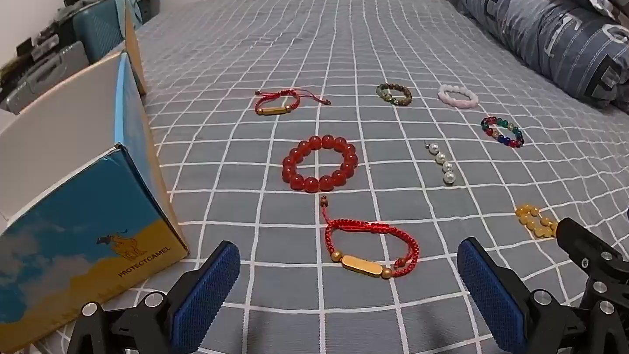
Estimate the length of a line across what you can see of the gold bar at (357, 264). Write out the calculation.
Physical size ~ 3.0 cm
Edges: (341, 260), (382, 271)
Apparent size = sqrt((382 - 341)**2 + (271 - 260)**2) = 42 px
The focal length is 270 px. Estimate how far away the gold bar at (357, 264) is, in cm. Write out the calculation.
Depth = focal length * physical size / apparent size = 270 * 3.0 / 42 = 19.3 cm
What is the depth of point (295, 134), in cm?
29.8
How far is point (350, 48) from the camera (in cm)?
57.5
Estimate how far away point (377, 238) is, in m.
0.205
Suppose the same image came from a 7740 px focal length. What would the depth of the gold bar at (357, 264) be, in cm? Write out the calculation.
Depth = focal length * physical size / apparent size = 7740 * 3.0 / 42 = 552.9 cm
